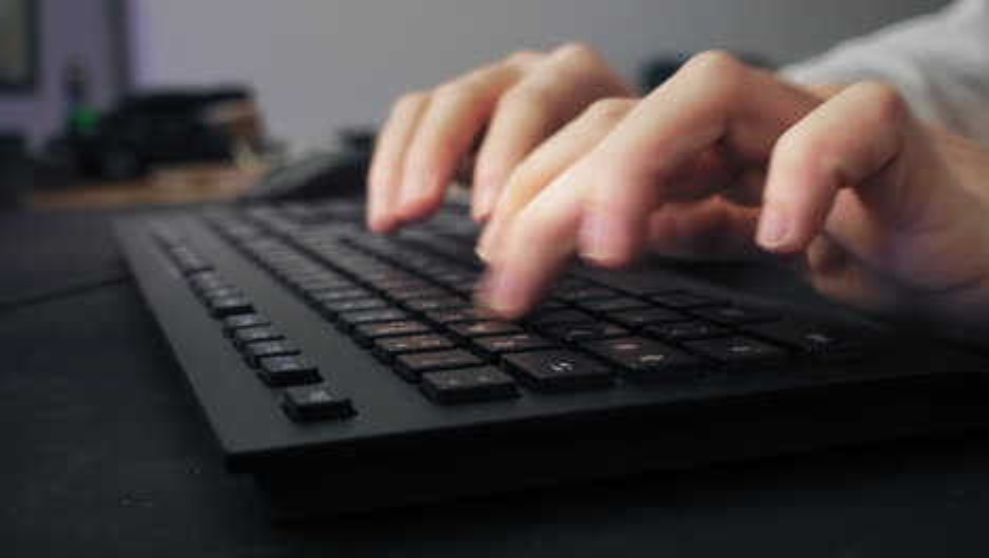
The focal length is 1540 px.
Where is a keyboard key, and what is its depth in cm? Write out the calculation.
Position in the image: (812, 339)
Opposite edges: (744, 328), (863, 347)
Size in pixels = sqrt((863 - 744)**2 + (347 - 328)**2) = 121 px
Physical size ~ 1.8 cm
Depth = focal length * physical size / size in pixels = 1540 * 1.8 / 121 = 22.9 cm
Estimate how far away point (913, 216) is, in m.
0.256
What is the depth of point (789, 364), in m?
0.224
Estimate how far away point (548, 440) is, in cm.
20.4
